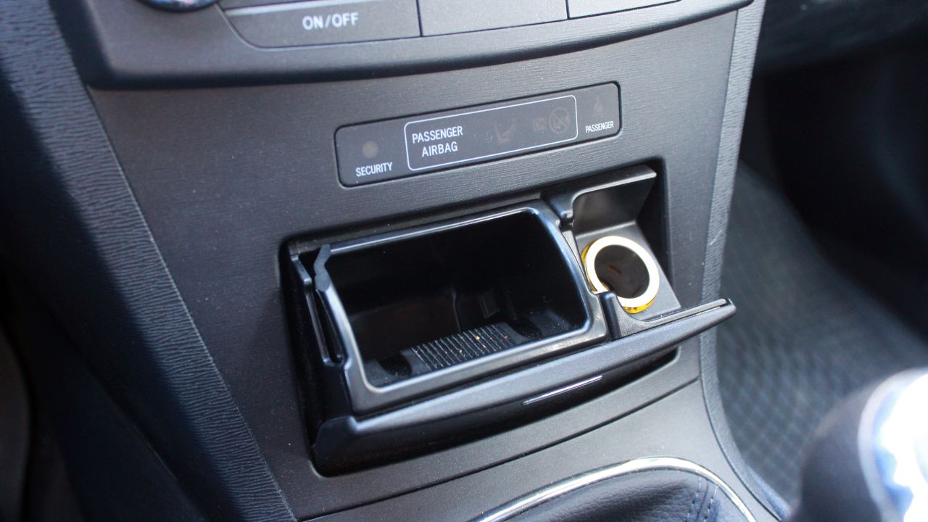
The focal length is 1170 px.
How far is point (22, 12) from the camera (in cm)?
33.5
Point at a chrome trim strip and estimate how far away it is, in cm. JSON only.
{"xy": [562, 390], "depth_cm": 39.3}
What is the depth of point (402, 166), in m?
0.380
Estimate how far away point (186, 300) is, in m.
0.369
